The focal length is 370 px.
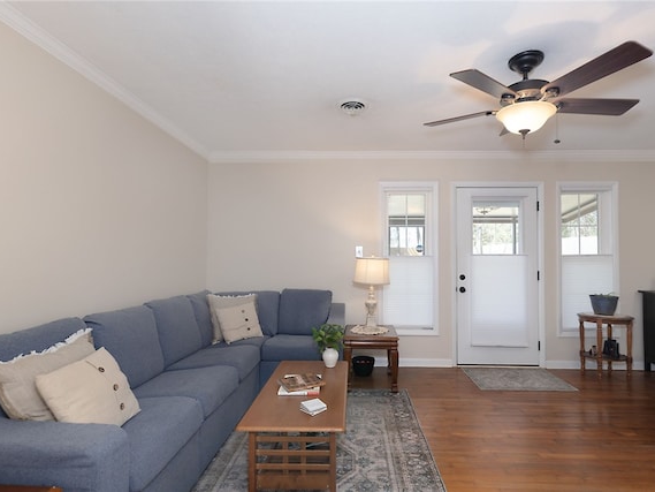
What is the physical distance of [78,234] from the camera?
2.46 meters

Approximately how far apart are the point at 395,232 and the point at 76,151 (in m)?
3.32

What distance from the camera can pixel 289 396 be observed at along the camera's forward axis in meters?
2.30

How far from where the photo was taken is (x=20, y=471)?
1.30m

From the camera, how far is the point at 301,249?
455 centimetres

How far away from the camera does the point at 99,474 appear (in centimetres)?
134

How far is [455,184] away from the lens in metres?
4.51

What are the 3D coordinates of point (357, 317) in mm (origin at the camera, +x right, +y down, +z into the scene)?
(359, 857, 4494)

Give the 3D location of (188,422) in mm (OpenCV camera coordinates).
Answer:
(-734, 928, 1967)

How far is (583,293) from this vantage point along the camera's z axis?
14.7 feet

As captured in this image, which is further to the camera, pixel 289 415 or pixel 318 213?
pixel 318 213

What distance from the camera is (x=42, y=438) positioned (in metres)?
1.37

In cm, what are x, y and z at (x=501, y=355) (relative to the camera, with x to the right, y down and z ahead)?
(207, 130, 446)

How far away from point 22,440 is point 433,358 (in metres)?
3.97

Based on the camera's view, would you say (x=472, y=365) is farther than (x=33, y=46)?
Yes

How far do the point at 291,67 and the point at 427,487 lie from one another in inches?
107

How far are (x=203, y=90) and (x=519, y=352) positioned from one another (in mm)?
4357

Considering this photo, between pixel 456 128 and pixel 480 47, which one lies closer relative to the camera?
pixel 480 47

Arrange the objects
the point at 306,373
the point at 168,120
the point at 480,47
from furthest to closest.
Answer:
the point at 168,120, the point at 306,373, the point at 480,47

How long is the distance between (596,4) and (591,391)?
3407 millimetres

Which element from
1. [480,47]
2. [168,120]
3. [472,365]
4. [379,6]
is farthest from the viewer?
[472,365]

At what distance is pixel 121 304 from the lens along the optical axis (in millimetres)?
2895

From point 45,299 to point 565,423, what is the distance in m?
3.80
